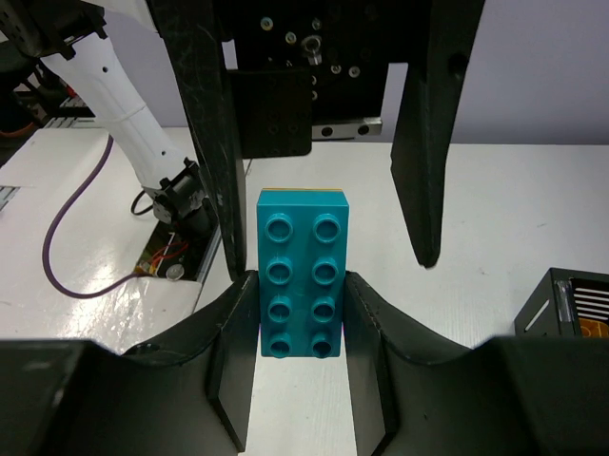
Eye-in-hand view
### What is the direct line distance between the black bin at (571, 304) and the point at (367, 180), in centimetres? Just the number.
38.8

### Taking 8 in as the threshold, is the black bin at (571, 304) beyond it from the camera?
yes

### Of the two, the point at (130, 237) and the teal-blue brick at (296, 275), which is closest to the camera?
teal-blue brick at (296, 275)

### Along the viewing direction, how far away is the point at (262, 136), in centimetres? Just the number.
19.0

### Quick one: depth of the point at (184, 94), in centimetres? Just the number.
14.0

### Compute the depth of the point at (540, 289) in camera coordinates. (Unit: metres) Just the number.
0.402

